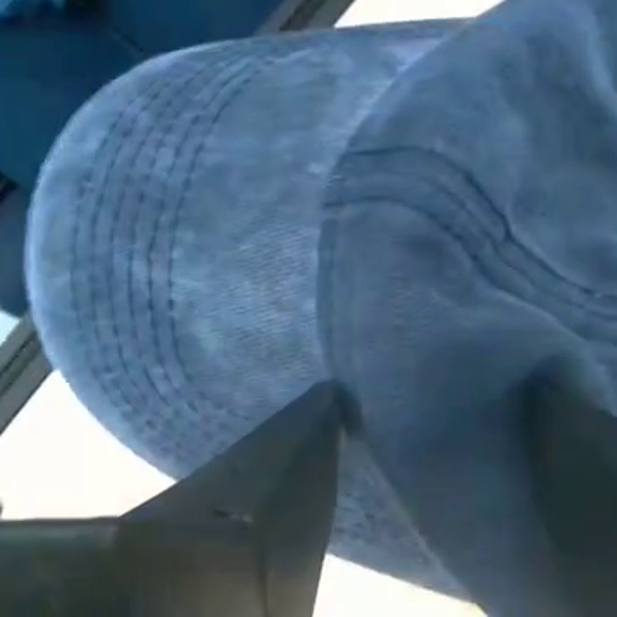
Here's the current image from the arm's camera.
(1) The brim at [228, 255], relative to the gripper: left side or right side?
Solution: left
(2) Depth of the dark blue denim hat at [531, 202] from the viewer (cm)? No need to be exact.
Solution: 10
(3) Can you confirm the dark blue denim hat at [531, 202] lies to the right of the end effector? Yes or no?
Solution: yes
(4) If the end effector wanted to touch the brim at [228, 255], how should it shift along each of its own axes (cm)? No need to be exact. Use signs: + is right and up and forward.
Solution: (-4, 3, 1)
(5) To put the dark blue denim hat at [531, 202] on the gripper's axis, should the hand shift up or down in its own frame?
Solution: up
